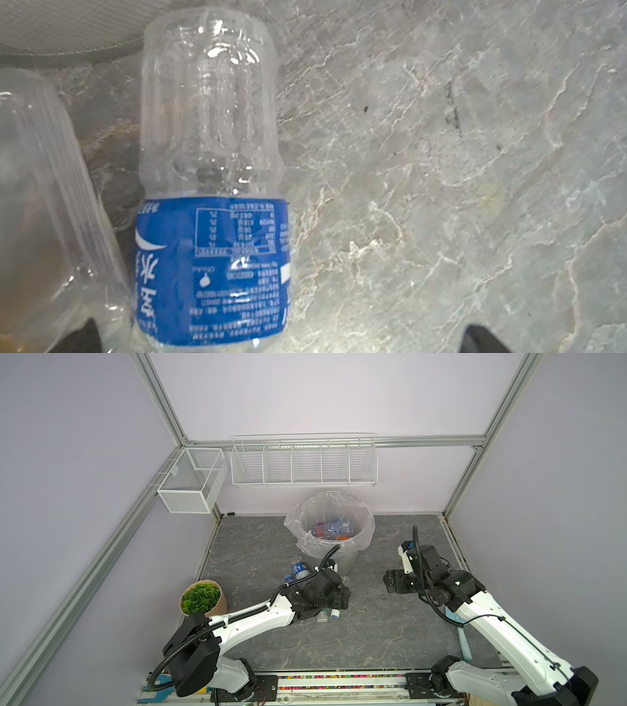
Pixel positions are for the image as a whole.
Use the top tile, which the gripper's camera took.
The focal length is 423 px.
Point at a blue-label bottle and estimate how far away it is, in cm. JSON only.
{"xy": [213, 266], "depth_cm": 15.0}
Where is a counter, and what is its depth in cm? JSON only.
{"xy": [473, 135], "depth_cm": 27.9}
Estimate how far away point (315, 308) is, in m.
0.222
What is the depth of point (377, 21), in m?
0.275
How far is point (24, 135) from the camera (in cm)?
15.3
